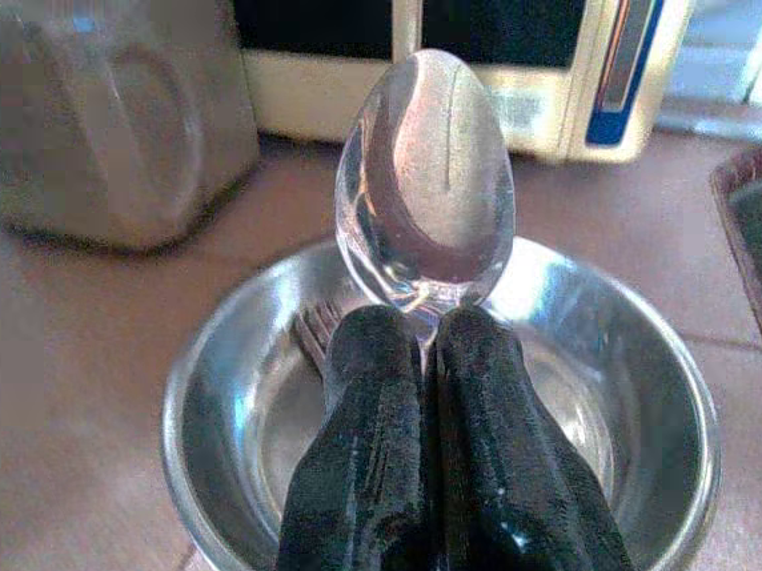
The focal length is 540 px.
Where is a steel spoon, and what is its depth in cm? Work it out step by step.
Position in the image: (426, 175)
Edge pixels: (336, 185), (512, 185)
Size in pixels = 512 - 336 = 176 px
True size ~ 4.4 cm
Distance from the camera = focal length * true size / size in pixels = 540 * 4.4 / 176 = 13.5 cm
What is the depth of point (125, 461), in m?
0.188
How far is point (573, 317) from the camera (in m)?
0.200
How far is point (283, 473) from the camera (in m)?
0.179
